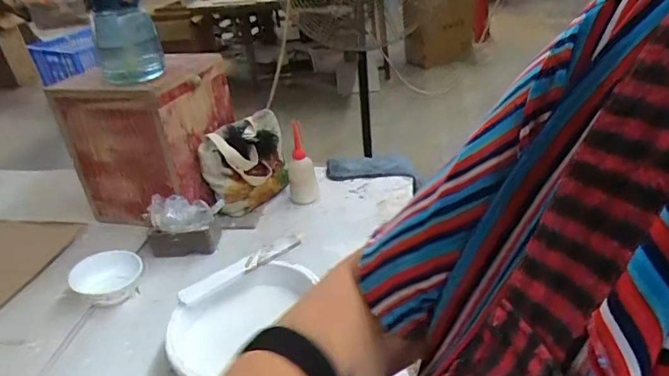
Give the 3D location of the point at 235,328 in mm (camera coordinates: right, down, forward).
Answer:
(-146, 208, 712)

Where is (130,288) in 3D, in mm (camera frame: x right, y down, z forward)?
(-349, 172, 824)

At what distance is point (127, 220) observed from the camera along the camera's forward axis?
1.033 m

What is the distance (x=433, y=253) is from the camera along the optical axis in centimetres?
26.2

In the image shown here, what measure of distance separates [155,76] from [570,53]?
2.639 feet

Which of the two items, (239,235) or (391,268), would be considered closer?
(391,268)

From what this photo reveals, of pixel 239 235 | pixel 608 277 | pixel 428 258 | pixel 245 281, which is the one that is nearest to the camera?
pixel 608 277

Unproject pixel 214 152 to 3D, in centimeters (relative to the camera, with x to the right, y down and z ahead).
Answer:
(-24.4, -7.3, 98.0)

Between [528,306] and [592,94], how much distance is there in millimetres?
88

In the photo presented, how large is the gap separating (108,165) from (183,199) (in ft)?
0.581

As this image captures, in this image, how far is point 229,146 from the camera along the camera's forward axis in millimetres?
955

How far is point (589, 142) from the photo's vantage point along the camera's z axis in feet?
0.597

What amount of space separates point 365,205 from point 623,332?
0.900 m

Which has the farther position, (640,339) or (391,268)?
(391,268)

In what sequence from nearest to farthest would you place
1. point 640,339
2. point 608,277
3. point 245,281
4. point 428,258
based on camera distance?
1. point 640,339
2. point 608,277
3. point 428,258
4. point 245,281

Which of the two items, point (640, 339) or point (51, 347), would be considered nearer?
point (640, 339)

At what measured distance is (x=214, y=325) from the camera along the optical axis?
70.4 cm

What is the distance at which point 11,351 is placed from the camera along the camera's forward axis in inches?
29.48

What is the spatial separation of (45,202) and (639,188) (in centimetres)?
127.2

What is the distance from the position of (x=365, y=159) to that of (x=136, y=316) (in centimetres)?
63.7

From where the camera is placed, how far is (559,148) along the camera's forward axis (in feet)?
0.652

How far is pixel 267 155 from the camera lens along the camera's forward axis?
108.7cm

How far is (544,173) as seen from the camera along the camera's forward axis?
0.669 ft
